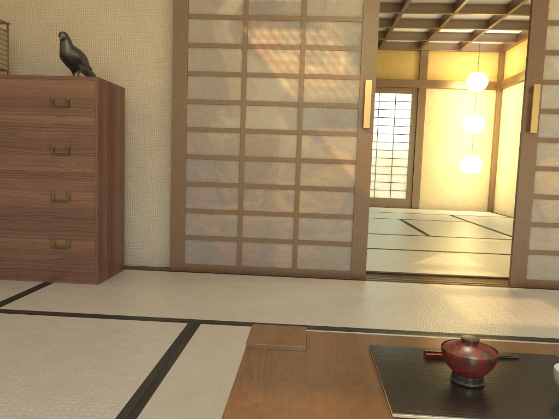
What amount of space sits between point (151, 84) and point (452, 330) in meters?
2.42

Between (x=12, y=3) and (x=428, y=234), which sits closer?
(x=12, y=3)

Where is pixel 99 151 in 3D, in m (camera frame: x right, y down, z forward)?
(-1.03, -0.33, 2.77)

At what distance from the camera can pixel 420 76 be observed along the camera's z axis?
348 inches

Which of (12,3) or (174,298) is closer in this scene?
(174,298)

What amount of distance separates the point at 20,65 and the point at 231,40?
1485mm

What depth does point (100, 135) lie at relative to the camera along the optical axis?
2.78m

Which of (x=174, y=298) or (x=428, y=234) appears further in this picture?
(x=428, y=234)

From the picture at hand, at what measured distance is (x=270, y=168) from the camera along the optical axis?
3.19m

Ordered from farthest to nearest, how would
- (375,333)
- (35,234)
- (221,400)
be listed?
(35,234) > (375,333) > (221,400)

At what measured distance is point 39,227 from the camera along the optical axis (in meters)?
2.82

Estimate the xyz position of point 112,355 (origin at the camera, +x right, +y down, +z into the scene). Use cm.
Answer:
(-63, 55, 181)

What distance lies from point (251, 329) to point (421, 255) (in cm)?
328

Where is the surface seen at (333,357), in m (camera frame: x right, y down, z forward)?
(0.11, 0.31, 1.01)

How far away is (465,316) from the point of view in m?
2.45

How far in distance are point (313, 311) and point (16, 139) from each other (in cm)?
194

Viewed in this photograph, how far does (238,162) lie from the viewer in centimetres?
320

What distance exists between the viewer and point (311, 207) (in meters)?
3.20

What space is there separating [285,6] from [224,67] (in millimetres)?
548

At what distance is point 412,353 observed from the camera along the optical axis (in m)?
1.02

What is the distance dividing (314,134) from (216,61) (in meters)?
0.79

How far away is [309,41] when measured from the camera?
3.10m

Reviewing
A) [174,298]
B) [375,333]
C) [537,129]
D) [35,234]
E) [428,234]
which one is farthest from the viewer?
[428,234]
